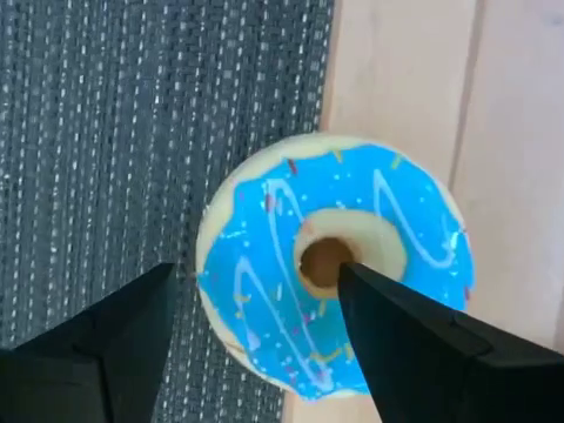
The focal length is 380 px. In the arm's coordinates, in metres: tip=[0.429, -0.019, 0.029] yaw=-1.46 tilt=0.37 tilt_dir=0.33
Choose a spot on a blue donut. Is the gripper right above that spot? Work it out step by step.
Blue donut: pixel (284, 323)
Going straight down, the gripper lands at: (261, 282)
Offset right in the image ~ 0.007 m
Offset up in the image ~ -0.012 m
Image right, in the arm's axes = (cos(yaw), sin(yaw)) = (cos(-1.46), sin(-1.46)) = (0.111, -0.994)
Image up, in the arm's axes = (-sin(yaw), cos(yaw)) = (0.994, 0.111)
Move = offset right * image right + offset up * image up = 0.007 * (0.111, -0.994) + (-0.012) * (0.994, 0.111) = (-0.011, -0.008) m
Goal = tip + move = (0.429, -0.019) + (-0.011, -0.008) = (0.418, -0.027) m
Length of the move = sqrt((-0.011)**2 + (-0.008)**2) = 0.014 m
Lined up (within 0.02 m)? 0.014 < 0.02, so yes
